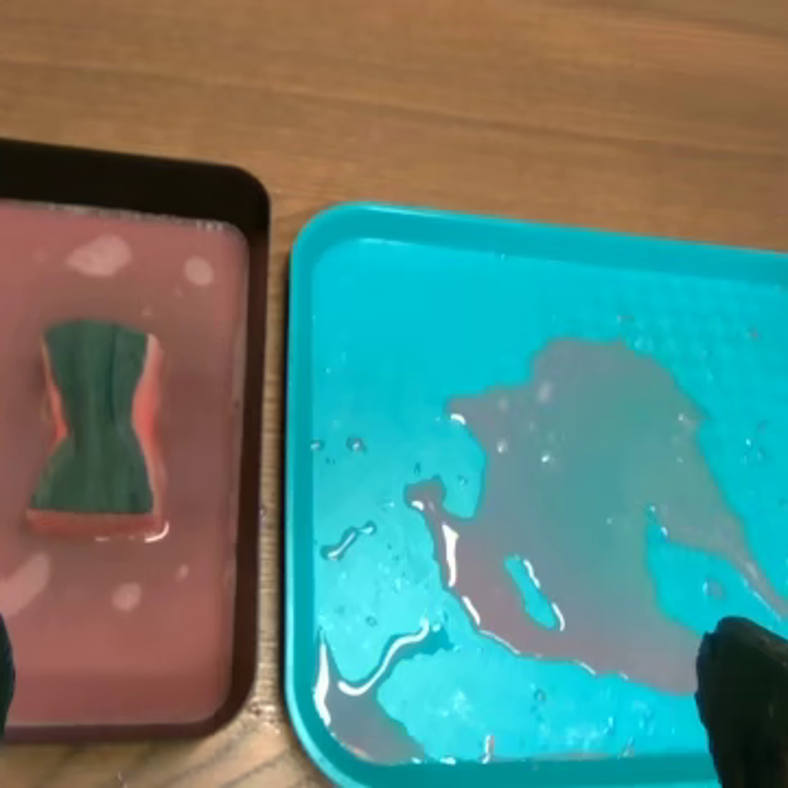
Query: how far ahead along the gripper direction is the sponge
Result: 19cm.
